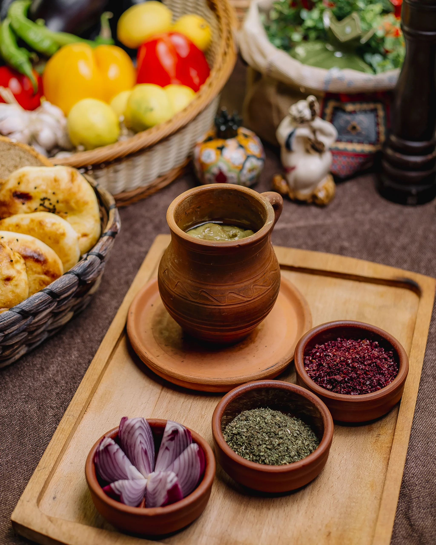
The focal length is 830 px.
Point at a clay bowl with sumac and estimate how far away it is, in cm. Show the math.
Pixel: (349, 401)
Opposite edges: (310, 330), (391, 408)
Size in pixels = sqrt((391 - 310)**2 + (408 - 330)**2) = 112 px
True size ~ 8.6 cm
Distance from the camera = focal length * true size / size in pixels = 830 * 8.6 / 112 = 63.7 cm
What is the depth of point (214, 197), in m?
0.681
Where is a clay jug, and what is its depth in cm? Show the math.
Pixel: (220, 267)
Opposite edges: (211, 340), (231, 184)
Size in pixels = sqrt((231 - 211)**2 + (340 - 184)**2) = 157 px
True size ~ 12.5 cm
Distance from the camera = focal length * true size / size in pixels = 830 * 12.5 / 157 = 66.1 cm
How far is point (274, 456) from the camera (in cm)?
58.8
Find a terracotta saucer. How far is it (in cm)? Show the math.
Pixel: (210, 356)
Opposite edges: (132, 345), (310, 327)
Size in pixels = sqrt((310 - 132)**2 + (345 - 327)**2) = 179 px
True size ~ 15.0 cm
Distance from the camera = focal length * true size / size in pixels = 830 * 15.0 / 179 = 69.6 cm
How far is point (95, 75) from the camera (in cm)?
102.7
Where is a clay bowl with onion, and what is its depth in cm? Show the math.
Pixel: (152, 514)
Opposite edges: (93, 501), (211, 487)
Size in pixels = sqrt((211 - 93)**2 + (501 - 487)**2) = 119 px
True size ~ 8.0 cm
Distance from the camera = focal length * true size / size in pixels = 830 * 8.0 / 119 = 55.8 cm
